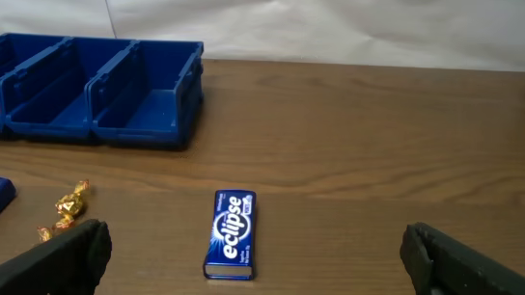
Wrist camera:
Input: Is the gripper going to be short of the dark blue pack near (x=229, y=259) even after moving 5 inches in the direction it points?
[A] No
[B] Yes
Output: A
Input: In which lateral direction, left or right, does the dark blue pack near (x=229, y=259) sit relative to the gripper?
[A] left
[B] right
Output: A
Input: Which way must you shift to be aligned with the gold-wrapped candy near (x=70, y=204): left or right?
[A] left
[B] right
Output: A
Input: Up or down, in the image from the gripper's camera, to point the fingers at the dark blue pack near (x=229, y=259)?
[A] down
[B] up
Output: A
Input: What depth would a depth sensor at the camera report for the gold-wrapped candy near (x=70, y=204)?
[A] 23.0 inches
[B] 11.4 inches
[C] 8.0 inches
[D] 16.2 inches
Output: B
